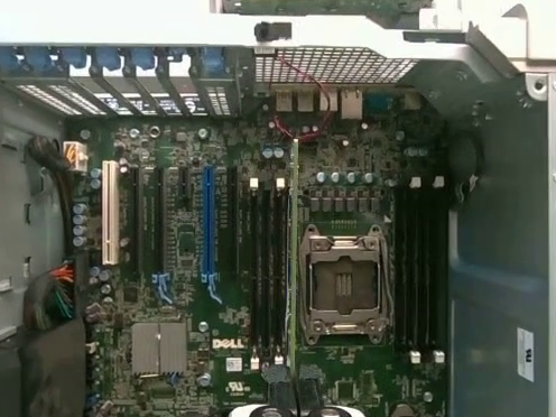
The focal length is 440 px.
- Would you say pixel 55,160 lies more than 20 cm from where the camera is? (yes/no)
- yes
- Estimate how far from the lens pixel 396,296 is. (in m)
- 0.382 m, roughly.
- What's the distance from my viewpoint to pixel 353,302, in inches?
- Depth: 14.9 in.
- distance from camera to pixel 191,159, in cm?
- About 37.8 cm.
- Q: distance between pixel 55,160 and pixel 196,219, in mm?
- My estimate is 118 mm.
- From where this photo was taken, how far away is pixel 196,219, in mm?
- It's roughly 377 mm from the lens.
